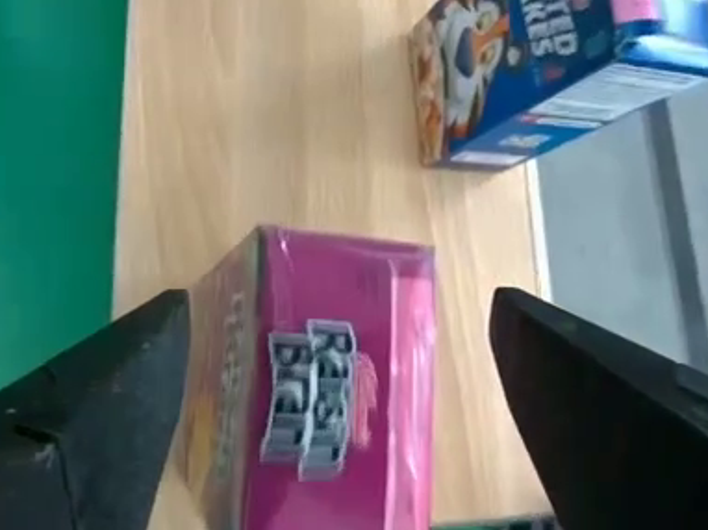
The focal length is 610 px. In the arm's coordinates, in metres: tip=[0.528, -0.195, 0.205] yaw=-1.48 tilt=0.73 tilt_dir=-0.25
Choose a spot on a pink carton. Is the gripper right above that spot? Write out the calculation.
Pink carton: at (321, 390)
Spot straight below the gripper: (339, 330)
Error right in the image ~ -0.004 m
Error up in the image ~ -0.011 m
Image right, in the arm's axes = (cos(yaw), sin(yaw)) = (cos(-1.48), sin(-1.48)) = (0.091, -0.996)
Image up, in the arm's axes = (-sin(yaw), cos(yaw)) = (0.996, 0.091)
Move = error right * image right + error up * image up = -0.004 * (0.091, -0.996) + (-0.011) * (0.996, 0.091) = (-0.011, 0.003) m
Target = tip + move = (0.528, -0.195) + (-0.011, 0.003) = (0.517, -0.192) m
Length of the move = sqrt((-0.011)**2 + 0.003**2) = 0.011 m
Lined up (within 0.02 m)? 0.011 < 0.02, so yes
